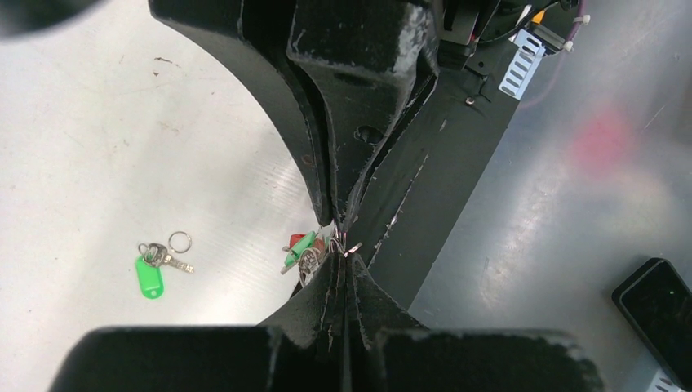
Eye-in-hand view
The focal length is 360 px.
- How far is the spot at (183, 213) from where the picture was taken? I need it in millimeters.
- roughly 380 millimeters
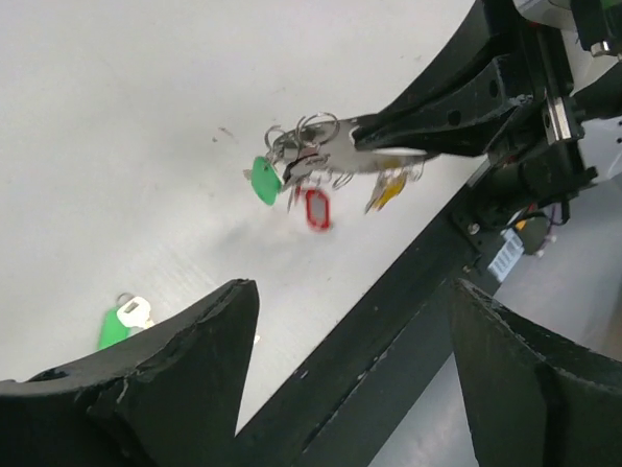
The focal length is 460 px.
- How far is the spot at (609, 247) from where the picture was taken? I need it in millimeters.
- roughly 667 millimeters
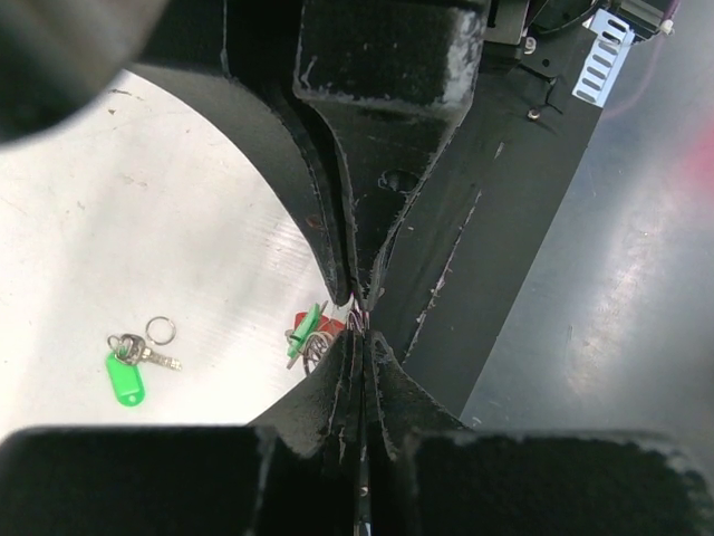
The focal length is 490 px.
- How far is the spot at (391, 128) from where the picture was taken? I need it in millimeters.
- roughly 66 millimeters
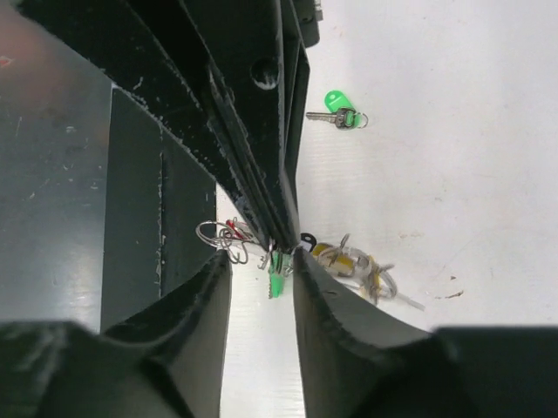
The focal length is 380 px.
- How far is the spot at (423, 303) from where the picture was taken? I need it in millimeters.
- roughly 363 millimeters
